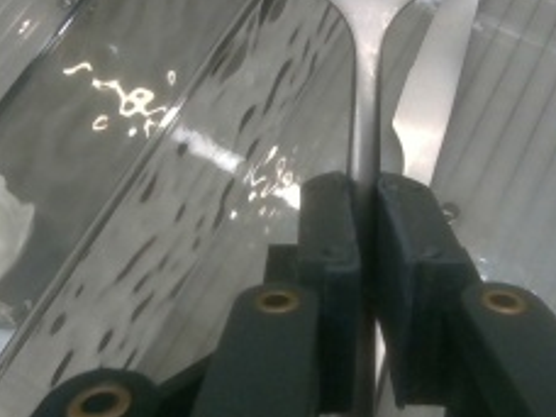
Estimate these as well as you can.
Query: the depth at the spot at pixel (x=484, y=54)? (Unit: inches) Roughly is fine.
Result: Its depth is about 8 inches.
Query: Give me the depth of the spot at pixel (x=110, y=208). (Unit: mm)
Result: The camera is 137 millimetres from the spot at pixel (x=110, y=208).
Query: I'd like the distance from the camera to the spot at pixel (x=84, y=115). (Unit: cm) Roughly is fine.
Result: The camera is 18 centimetres from the spot at pixel (x=84, y=115).
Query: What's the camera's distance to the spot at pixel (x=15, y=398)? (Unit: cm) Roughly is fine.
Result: I'd say 14 centimetres.
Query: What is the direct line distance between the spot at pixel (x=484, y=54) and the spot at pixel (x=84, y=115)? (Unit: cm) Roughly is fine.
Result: Best guess: 16 centimetres.
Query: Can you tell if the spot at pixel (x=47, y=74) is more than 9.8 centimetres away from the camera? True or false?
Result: True
